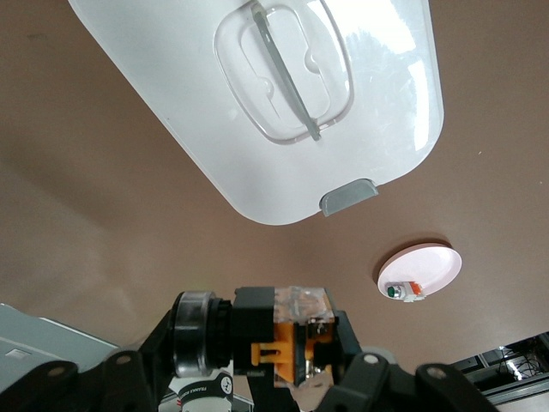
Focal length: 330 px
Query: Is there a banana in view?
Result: No, there isn't.
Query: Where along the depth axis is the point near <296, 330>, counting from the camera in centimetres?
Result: About 12.4 cm.
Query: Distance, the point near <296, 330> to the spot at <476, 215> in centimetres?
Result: About 64.9 cm.
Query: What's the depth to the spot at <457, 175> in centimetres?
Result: About 57.3 cm.
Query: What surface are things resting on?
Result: They are on a plain brown surface.
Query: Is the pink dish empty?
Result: No, a small object with red and green parts is in it.
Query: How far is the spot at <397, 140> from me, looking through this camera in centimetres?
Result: About 32.9 cm.
